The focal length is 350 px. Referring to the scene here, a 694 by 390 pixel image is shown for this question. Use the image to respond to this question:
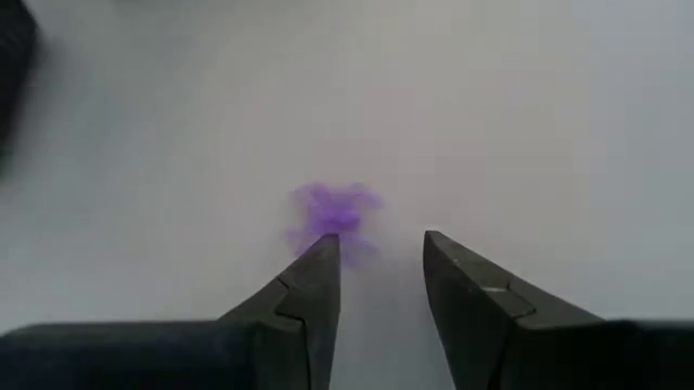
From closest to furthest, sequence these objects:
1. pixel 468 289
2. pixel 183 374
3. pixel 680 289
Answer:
pixel 183 374, pixel 468 289, pixel 680 289

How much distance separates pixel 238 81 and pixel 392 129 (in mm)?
76

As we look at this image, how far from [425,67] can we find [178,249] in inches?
5.15

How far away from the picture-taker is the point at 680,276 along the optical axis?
117 millimetres

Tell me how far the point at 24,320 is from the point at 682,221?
235 millimetres

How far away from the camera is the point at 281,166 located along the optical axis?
14.3cm

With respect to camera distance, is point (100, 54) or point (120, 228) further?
point (100, 54)

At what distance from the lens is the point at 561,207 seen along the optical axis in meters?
0.130

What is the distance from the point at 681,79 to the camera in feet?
0.498

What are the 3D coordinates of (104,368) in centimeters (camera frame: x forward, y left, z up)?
(3.6, 2.5, -1.8)

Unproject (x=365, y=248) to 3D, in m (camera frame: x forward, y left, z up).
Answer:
(0.127, -0.008, -0.019)

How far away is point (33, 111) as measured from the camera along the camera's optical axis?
0.162m

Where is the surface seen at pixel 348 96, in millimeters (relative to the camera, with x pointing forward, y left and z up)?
(157, -2, 44)

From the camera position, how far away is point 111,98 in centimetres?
16.4

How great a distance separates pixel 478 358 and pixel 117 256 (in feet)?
0.416

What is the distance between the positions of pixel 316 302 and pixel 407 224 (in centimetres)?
7.0

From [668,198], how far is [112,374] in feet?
0.566

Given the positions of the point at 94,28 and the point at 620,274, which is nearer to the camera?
the point at 620,274

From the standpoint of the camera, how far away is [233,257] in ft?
0.420

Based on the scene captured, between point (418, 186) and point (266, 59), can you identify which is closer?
point (418, 186)

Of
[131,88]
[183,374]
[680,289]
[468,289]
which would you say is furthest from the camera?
[131,88]

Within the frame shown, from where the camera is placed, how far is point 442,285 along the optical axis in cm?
8.7

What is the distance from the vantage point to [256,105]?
0.157 meters
